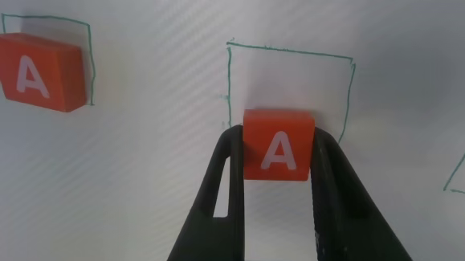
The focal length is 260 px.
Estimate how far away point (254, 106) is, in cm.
12.8
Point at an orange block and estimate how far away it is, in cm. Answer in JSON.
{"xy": [42, 68], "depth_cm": 11.3}
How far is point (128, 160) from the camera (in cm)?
14.9
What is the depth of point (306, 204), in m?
0.152
